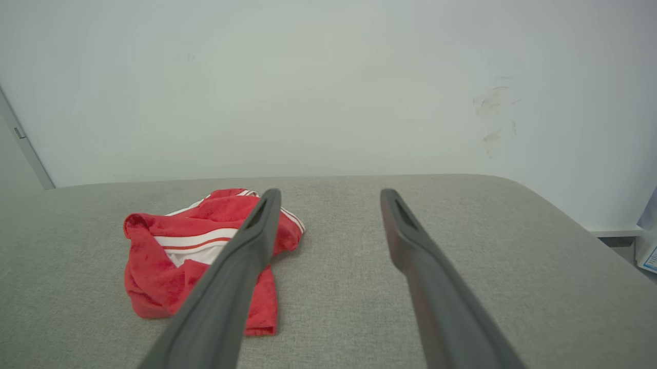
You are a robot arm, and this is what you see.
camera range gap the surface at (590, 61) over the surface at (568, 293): 307 mm
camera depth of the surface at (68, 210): 431 mm
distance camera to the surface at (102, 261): 301 mm
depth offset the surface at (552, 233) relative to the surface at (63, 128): -413 mm
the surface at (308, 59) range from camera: 597 mm
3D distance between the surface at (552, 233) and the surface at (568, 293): 112 mm
